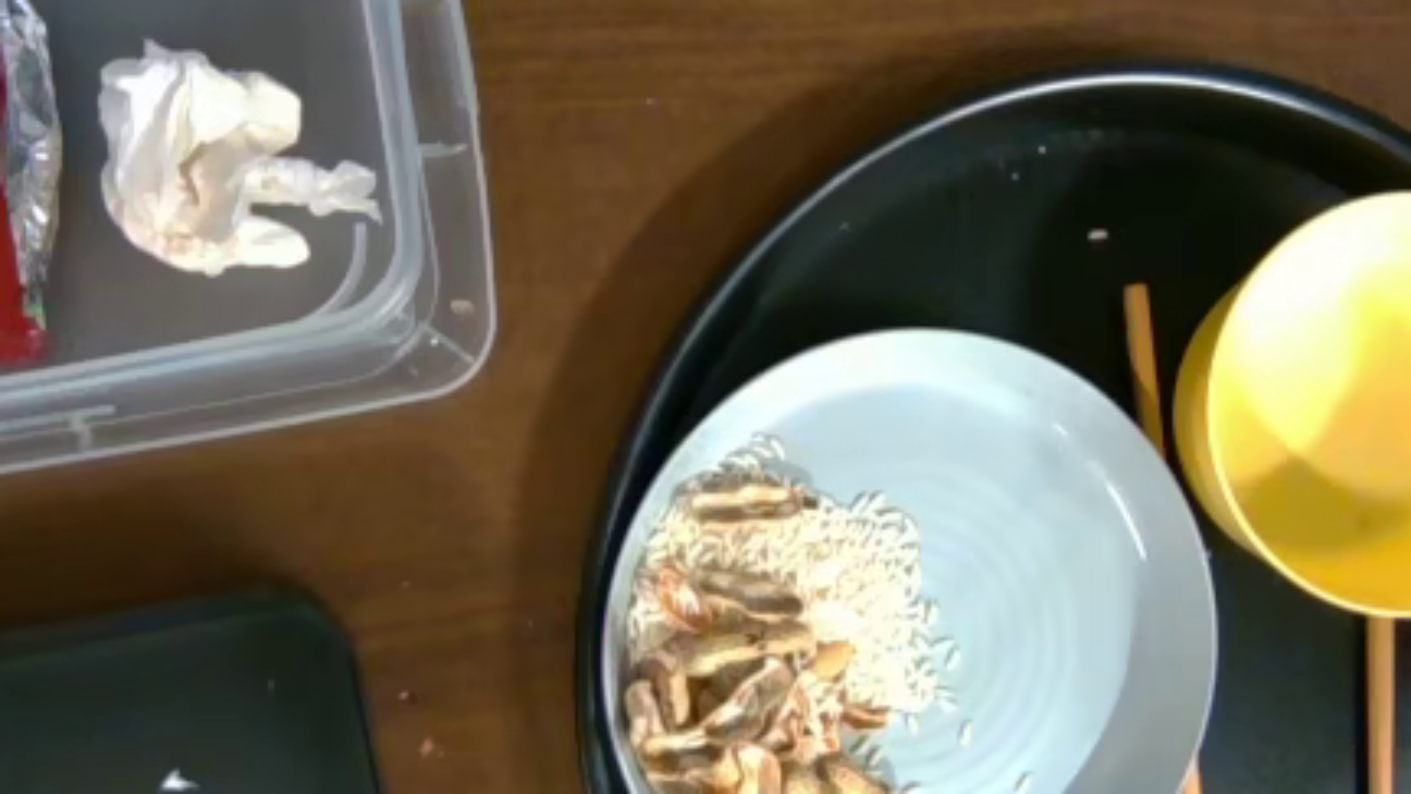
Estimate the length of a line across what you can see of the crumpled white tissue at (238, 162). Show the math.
True size: about 4.8 cm
Edge pixels: (238, 73), (238, 266)
Size in pixels = 266 - 73 = 193 px
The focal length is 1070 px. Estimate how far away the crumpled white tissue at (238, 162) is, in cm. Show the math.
Depth = focal length * true size / size in pixels = 1070 * 4.8 / 193 = 26.6 cm
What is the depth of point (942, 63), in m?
0.331
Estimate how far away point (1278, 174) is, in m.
0.345
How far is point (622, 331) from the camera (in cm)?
31.5
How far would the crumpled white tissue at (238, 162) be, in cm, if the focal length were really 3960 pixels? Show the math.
Depth = focal length * true size / size in pixels = 3960 * 4.8 / 193 = 98.5 cm
